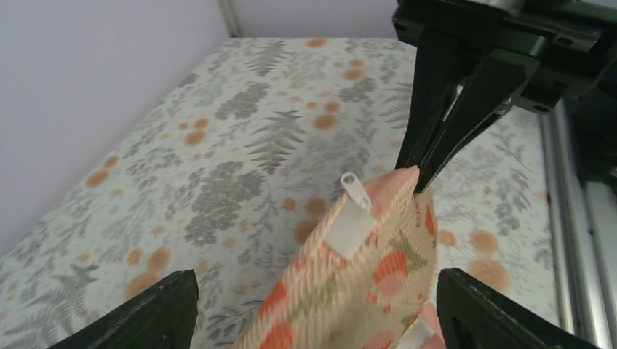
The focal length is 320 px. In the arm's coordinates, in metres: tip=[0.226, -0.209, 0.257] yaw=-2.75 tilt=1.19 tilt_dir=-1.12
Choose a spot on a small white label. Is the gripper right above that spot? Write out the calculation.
Small white label: pixel (354, 223)
Spot straight below the gripper: (334, 332)
Gap right in the picture ≈ 0.013 m
Gap up in the picture ≈ 0.038 m
Picture right, in the arm's axes = (cos(yaw), sin(yaw)) = (cos(-2.75), sin(-2.75)) = (-0.924, -0.382)
Picture up, in the arm's axes = (-sin(yaw), cos(yaw)) = (0.382, -0.924)
Move = gap right × picture right + gap up × picture up = 0.013 × (-0.924, -0.382) + 0.038 × (0.382, -0.924) = (0.003, -0.040) m
Goal = tip + move = (0.226, -0.209) + (0.003, -0.040) = (0.229, -0.249) m
Distance to move = √(0.003² + (-0.040)²) = 0.040 m
Lined up (within 0.02 m)? 0.040 ≥ 0.02, so no
